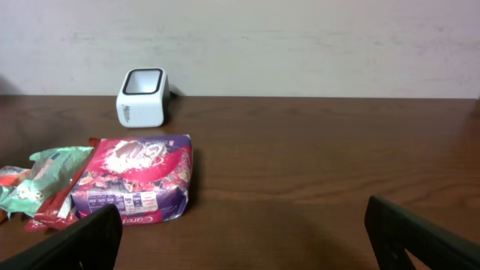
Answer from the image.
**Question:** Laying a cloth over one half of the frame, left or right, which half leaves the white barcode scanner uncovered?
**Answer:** right

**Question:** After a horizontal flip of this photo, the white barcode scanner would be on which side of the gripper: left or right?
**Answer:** right

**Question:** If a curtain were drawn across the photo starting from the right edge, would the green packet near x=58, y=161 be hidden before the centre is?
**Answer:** no

